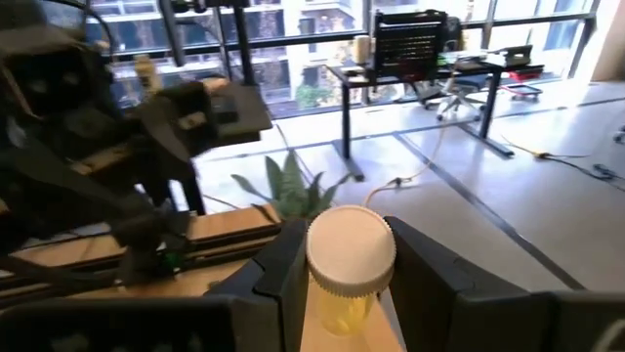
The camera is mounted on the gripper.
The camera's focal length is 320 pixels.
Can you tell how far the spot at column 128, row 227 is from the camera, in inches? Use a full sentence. The spot at column 128, row 227 lies at roughly 22.6 inches from the camera.
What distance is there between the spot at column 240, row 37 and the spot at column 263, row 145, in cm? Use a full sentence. Between the spot at column 240, row 37 and the spot at column 263, row 145, the distance is 190.8 centimeters.
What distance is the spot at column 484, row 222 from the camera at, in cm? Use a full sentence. Seen from the camera, the spot at column 484, row 222 lies at a depth of 200.7 centimeters.
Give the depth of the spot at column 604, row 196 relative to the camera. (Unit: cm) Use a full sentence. The spot at column 604, row 196 is at a depth of 217.3 centimeters.
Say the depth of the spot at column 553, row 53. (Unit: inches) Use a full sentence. The distance between the lens and the spot at column 553, row 53 is 155.0 inches.
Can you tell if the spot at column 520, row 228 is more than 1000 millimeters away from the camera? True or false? True
